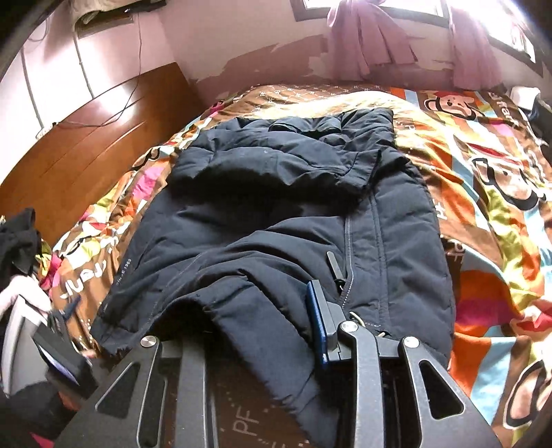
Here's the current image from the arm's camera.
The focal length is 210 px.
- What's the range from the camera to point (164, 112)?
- about 1092 mm
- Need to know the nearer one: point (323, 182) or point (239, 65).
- point (323, 182)
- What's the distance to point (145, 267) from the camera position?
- about 268 mm
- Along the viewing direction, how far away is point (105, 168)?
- about 765 mm
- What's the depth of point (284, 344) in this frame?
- about 84 mm
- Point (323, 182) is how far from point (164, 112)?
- about 1375 mm
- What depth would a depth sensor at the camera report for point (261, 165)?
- about 276 mm
